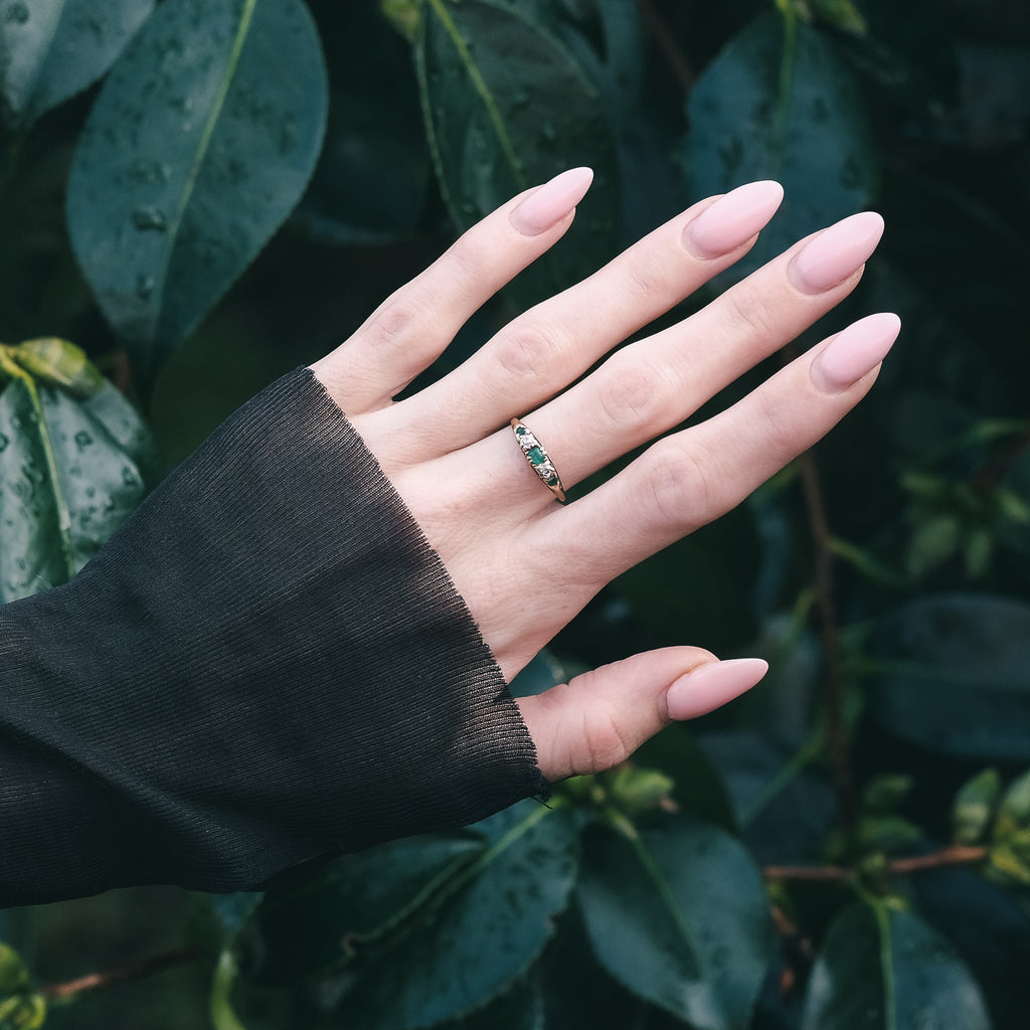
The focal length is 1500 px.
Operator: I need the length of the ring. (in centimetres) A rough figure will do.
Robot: about 2cm
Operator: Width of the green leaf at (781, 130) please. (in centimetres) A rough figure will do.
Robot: about 5cm
